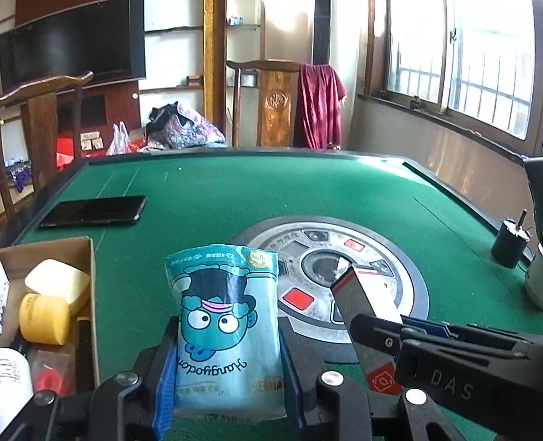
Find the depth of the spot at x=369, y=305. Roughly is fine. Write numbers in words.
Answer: Seven inches.
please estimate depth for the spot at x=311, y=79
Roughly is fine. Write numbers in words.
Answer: Forty-five inches.
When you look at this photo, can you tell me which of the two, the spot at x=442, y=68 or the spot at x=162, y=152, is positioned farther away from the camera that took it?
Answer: The spot at x=442, y=68.
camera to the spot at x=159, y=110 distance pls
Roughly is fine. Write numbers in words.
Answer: Sixty-seven inches.
